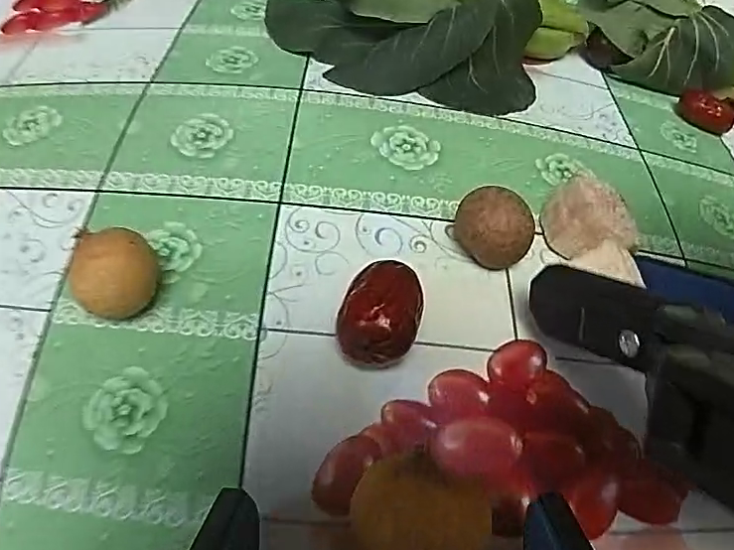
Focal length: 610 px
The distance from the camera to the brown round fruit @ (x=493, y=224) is 164 mm.
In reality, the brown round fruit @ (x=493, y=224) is 23 mm wide.
